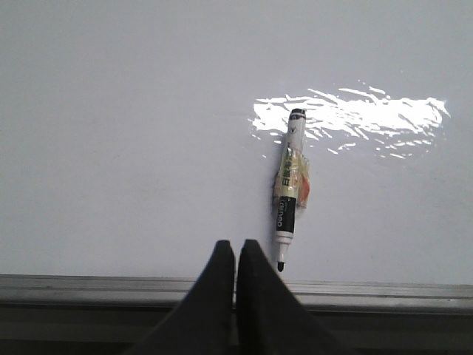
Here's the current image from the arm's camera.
Query: from the fingertips, is the marker @ (296,127) under 43 centimetres away
A. Yes B. No
Result: A. Yes
